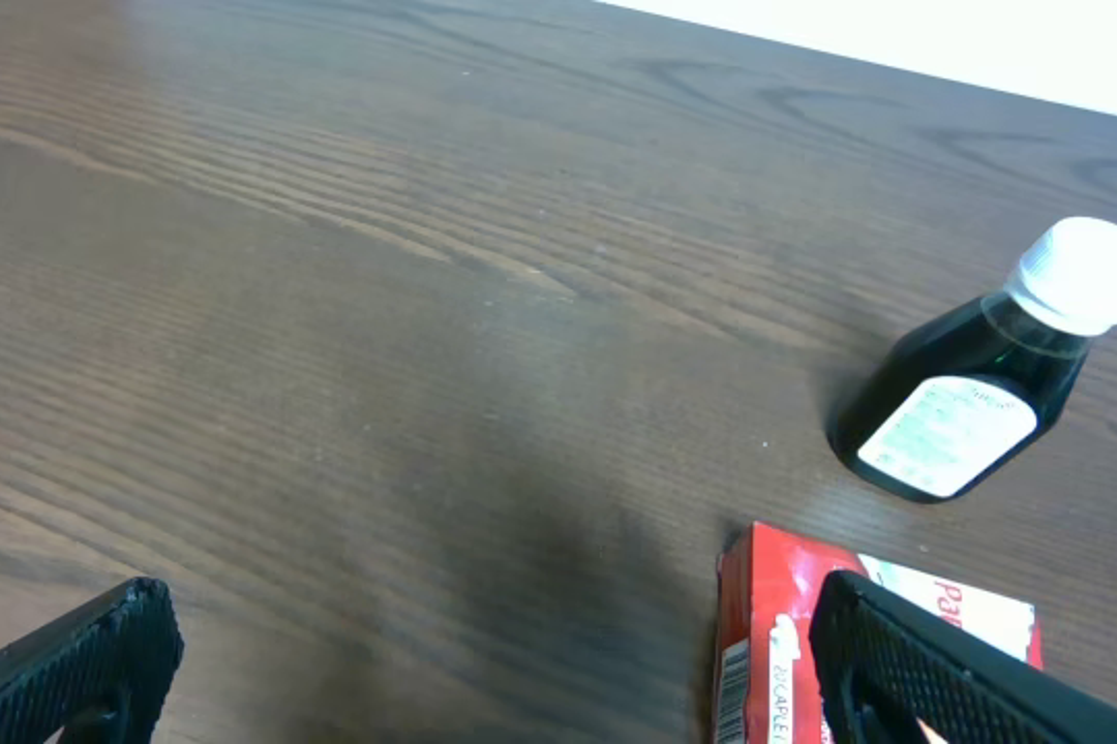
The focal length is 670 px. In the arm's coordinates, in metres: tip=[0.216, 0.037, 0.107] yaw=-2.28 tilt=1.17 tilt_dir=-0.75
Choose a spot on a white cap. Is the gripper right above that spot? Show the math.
White cap: at (1074, 277)
Spot straight below the gripper: below the picture
Offset right in the picture: about 0.170 m
Offset up in the picture: about 0.108 m
Picture right, in the arm's axes = (cos(yaw), sin(yaw)) = (cos(-2.28), sin(-2.28)) = (-0.651, -0.759)
Picture up, in the arm's axes = (-sin(yaw), cos(yaw)) = (0.759, -0.651)
Move = offset right * picture right + offset up * picture up = 0.170 * (-0.651, -0.759) + 0.108 * (0.759, -0.651) = (-0.029, -0.199) m
Goal = tip + move = (0.216, 0.037) + (-0.029, -0.199) = (0.187, -0.162) m
Length of the move = sqrt((-0.029)^2 + (-0.199)^2) = 0.201 m
Lined up (within 0.02 m)? 0.201 >= 0.02, so no
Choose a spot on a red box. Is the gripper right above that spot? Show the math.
Red box: at (774, 567)
Spot straight below the gripper: below the picture
Offset right in the picture: about 0.101 m
Offset up in the picture: about 0.053 m
Picture right, in the arm's axes = (cos(yaw), sin(yaw)) = (cos(-2.28), sin(-2.28)) = (-0.651, -0.759)
Picture up, in the arm's axes = (-sin(yaw), cos(yaw)) = (0.759, -0.651)
Move = offset right * picture right + offset up * picture up = 0.101 * (-0.651, -0.759) + 0.053 * (0.759, -0.651) = (-0.026, -0.111) m
Goal = tip + move = (0.216, 0.037) + (-0.026, -0.111) = (0.190, -0.074) m
Length of the move = sqrt((-0.026)^2 + (-0.111)^2) = 0.114 m
Lined up (within 0.02 m)? 0.114 >= 0.02, so no
